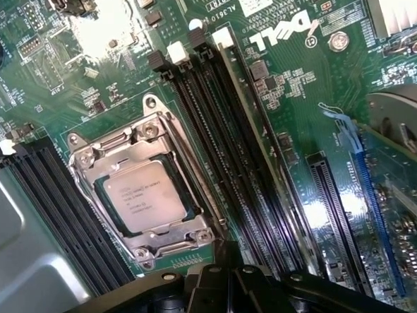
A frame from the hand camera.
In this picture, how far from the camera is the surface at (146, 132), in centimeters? Somewhere near 14.8 centimeters.
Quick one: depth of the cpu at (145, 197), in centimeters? Approximately 16.0 centimeters.
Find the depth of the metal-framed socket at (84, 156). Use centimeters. It's 16.2 centimeters away.
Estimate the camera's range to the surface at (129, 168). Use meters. Close to 0.156 meters.
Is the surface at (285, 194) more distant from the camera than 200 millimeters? no
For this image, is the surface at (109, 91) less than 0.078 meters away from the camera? no
